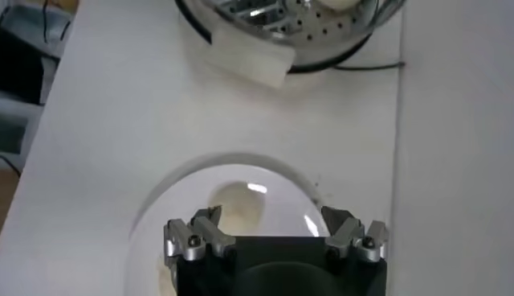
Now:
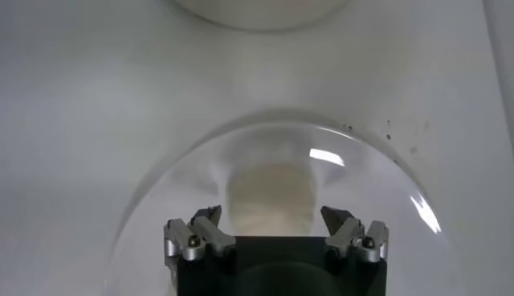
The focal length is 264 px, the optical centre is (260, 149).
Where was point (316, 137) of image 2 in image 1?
[270, 176]
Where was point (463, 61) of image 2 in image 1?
[376, 141]
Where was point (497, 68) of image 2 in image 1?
[396, 150]
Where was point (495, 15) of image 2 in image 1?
[403, 115]
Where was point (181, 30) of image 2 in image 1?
[200, 90]
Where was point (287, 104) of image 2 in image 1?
[259, 150]
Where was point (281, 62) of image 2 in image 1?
[260, 122]
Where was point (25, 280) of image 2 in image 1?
[79, 230]
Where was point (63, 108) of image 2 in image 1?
[117, 128]
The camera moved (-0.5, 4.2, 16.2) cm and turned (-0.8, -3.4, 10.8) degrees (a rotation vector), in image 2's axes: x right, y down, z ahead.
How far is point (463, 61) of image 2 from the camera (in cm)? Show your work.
Same point in image 1: (376, 141)
Lens distortion: small
Corrected for the turn = (376, 141) rotated by (0.8, 3.4, -10.8) degrees = (391, 113)
Shift in x = 391 - 463 = -72 px
Pixels from centre = 391 - 260 = 131 px
Depth = (focal length × move right - pixels from centre × move ahead) / shift = (264 × (-0.5) - 131 × 16.2) / (-72) = (-132 - 2122.2) / (-72) = -2254.2 / (-72) = 31.3 cm
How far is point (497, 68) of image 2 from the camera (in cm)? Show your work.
Same point in image 1: (396, 150)
Lens distortion: small
Corrected for the turn = (396, 150) rotated by (0.8, 3.4, -10.8) degrees = (414, 118)
Shift in x = 414 - 497 = -83 px
Pixels from centre = 414 - 260 = 154 px
Depth = (focal length × move right - pixels from centre × move ahead) / shift = (264 × (-0.5) - 154 × 16.2) / (-83) = (-132 - 2494.8) / (-83) = -2626.8 / (-83) = 31.6 cm
